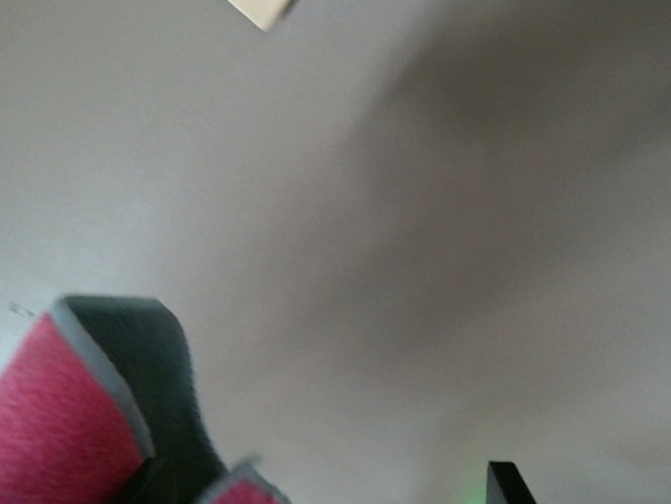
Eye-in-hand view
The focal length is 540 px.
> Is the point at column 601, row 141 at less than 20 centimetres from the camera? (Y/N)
N.
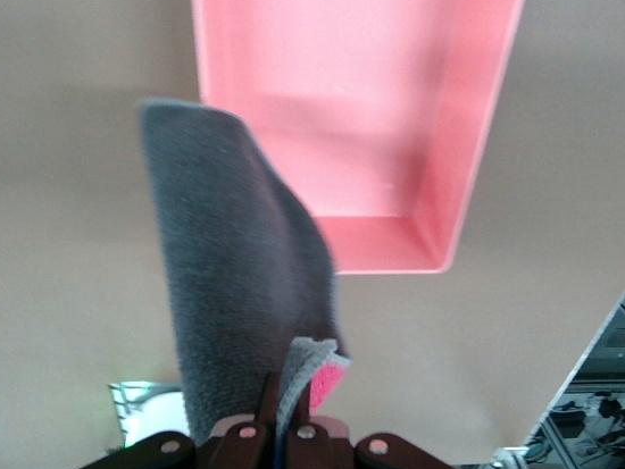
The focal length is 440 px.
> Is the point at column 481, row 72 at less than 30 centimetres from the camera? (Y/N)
N.
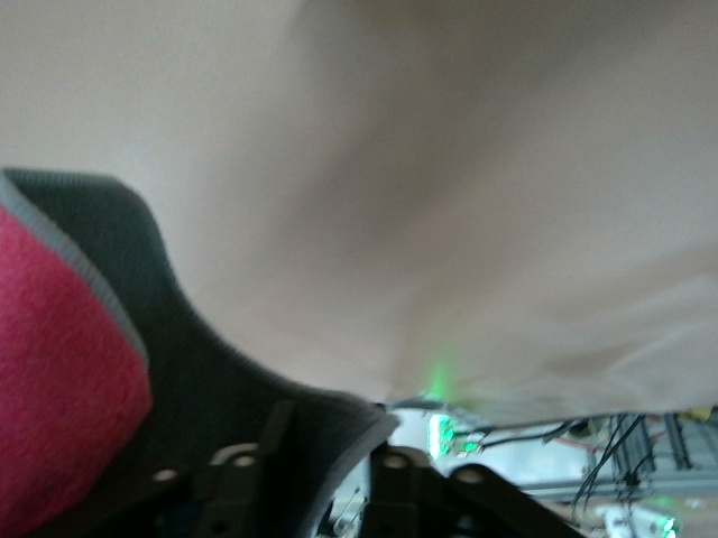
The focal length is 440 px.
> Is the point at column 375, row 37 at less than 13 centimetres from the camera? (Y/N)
N.
